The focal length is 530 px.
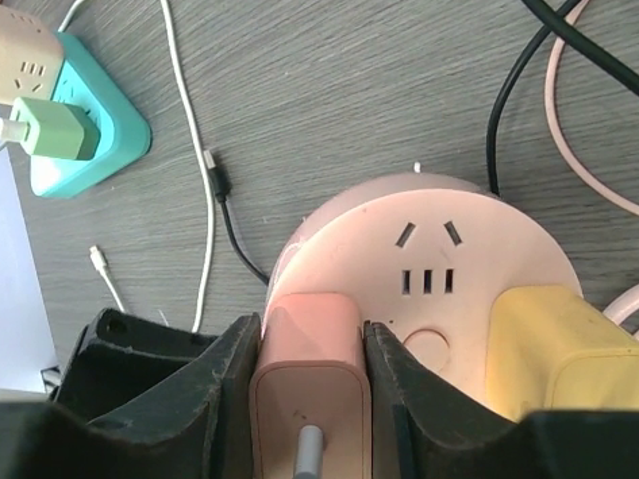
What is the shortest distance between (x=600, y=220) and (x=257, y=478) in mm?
146

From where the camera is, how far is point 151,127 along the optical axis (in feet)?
1.292

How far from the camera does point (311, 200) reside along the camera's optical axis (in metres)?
0.289

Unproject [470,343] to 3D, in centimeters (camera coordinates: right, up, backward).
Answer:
(4.6, -3.1, -15.7)

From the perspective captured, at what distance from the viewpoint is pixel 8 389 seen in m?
0.692

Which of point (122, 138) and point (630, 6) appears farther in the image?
point (122, 138)

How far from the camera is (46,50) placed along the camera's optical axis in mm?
396

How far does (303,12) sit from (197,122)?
11.5 centimetres

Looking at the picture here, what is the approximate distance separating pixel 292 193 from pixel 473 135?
0.115 metres

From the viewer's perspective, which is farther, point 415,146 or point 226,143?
point 226,143

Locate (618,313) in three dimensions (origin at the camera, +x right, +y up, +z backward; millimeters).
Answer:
(106, -26, -184)

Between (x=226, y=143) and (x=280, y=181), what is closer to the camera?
(x=280, y=181)

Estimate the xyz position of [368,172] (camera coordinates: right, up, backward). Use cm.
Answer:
(2.4, 3.2, -25.9)

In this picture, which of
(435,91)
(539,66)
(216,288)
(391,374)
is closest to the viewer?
(391,374)

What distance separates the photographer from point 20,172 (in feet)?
2.041

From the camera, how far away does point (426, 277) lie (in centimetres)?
15.2

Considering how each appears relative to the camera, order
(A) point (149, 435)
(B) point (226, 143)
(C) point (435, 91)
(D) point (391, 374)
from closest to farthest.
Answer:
1. (A) point (149, 435)
2. (D) point (391, 374)
3. (C) point (435, 91)
4. (B) point (226, 143)

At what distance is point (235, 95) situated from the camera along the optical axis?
320mm

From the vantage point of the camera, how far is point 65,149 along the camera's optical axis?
0.370 m

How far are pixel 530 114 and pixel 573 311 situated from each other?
0.308 feet

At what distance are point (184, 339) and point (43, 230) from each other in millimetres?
476

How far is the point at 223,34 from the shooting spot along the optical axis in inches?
12.49

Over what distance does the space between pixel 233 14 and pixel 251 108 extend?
5.4cm
